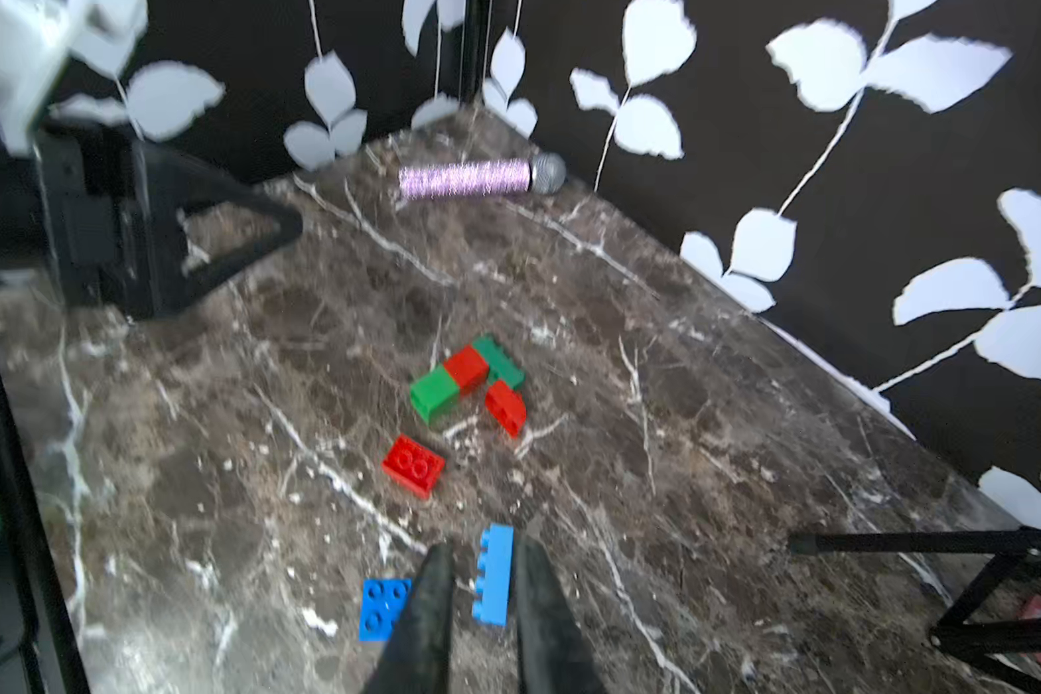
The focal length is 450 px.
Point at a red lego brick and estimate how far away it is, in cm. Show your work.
Position in the image: (412, 463)
Edges: (389, 452), (437, 480)
Apparent size = sqrt((437 - 389)^2 + (480 - 452)^2) = 56 px
Real size: about 4.9 cm
Depth = focal length * real size / apparent size = 450 * 4.9 / 56 = 39.4 cm
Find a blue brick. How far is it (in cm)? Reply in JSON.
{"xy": [495, 540], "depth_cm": 36.2}
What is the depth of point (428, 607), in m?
0.073
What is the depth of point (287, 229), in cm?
23.4
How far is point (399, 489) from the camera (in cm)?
40.7
